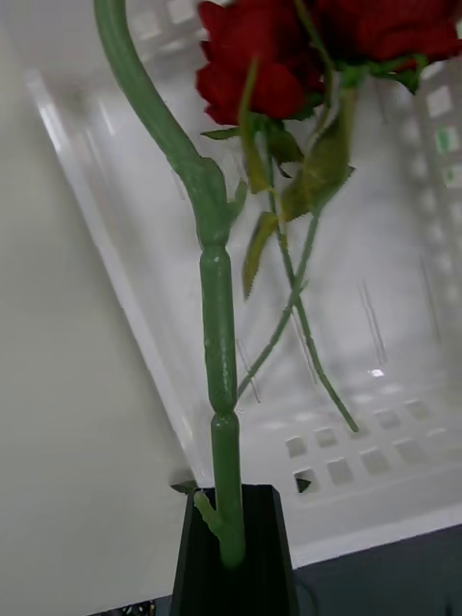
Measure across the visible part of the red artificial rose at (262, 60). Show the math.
Physical size ≈ 6.1 cm
Endpoints: (209, 62), (317, 59)
Size in the image = √((317 - 209)² + (62 - 59)²) = 108 px
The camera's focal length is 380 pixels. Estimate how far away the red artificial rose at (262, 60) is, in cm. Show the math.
Distance = focal length × physical size / size in the image = 380 × 6.1 / 108 = 21.5 cm
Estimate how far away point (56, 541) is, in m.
0.372
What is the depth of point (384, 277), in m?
0.295
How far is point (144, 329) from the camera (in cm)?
28.0
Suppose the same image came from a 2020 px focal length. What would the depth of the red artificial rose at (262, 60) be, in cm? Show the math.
Distance = focal length × physical size / size in the image = 2020 × 6.1 / 108 = 114.1 cm
